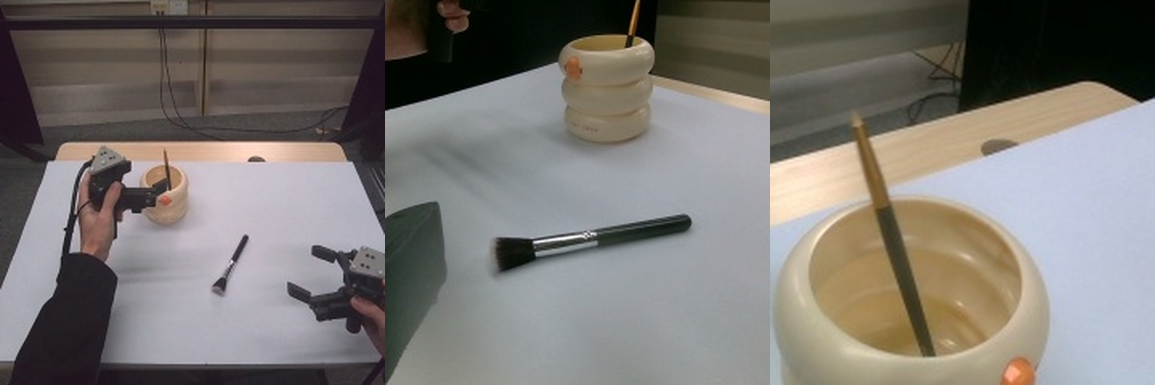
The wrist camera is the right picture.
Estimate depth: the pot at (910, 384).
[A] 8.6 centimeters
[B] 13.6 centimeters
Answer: B
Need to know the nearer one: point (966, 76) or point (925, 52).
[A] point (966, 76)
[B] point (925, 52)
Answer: A
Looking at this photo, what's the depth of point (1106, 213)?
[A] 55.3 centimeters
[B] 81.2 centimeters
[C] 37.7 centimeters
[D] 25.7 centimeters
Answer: C
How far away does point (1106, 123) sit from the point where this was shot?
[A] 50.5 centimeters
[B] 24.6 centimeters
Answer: A
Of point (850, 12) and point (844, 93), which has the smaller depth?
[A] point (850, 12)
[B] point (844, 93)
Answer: A
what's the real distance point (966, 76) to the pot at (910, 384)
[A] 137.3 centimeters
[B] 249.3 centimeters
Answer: A
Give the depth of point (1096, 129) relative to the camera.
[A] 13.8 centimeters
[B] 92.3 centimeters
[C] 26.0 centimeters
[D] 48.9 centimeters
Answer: D
